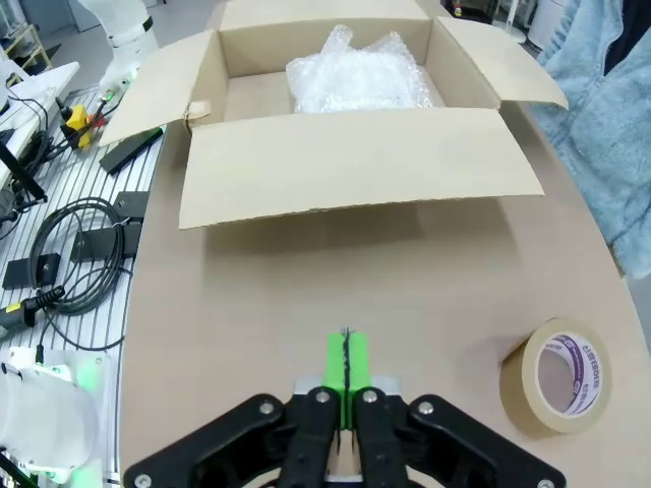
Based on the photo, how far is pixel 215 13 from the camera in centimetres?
74.8

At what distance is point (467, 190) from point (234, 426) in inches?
10.84

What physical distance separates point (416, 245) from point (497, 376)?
0.165 m

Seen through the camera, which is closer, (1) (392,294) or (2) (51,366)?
(1) (392,294)

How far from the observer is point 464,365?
32.1 cm

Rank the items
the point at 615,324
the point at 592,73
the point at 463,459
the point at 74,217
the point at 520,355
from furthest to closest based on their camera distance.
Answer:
the point at 74,217
the point at 592,73
the point at 615,324
the point at 520,355
the point at 463,459

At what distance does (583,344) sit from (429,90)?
1.442ft

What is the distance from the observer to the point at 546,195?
42.5 centimetres

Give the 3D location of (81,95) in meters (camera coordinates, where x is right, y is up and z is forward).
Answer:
(-0.734, 0.474, 0.840)

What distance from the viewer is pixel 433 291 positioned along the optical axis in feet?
1.188

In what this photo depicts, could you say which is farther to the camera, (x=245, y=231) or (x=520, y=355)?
(x=245, y=231)

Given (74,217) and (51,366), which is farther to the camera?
(74,217)

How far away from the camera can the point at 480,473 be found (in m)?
0.074

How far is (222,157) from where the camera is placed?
0.325m

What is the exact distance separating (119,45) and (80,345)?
654mm

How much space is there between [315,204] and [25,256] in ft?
2.154

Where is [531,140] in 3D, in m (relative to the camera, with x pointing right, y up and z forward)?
(0.318, 0.174, 0.480)

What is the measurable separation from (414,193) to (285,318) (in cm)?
17.0

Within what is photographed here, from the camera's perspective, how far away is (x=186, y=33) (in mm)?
2512

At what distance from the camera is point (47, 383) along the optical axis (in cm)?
34.9

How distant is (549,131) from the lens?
558 mm

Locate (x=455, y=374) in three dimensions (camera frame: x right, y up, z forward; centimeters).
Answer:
(12.3, -11.6, 31.7)

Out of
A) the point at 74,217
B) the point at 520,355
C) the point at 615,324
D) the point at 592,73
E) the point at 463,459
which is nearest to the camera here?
the point at 463,459
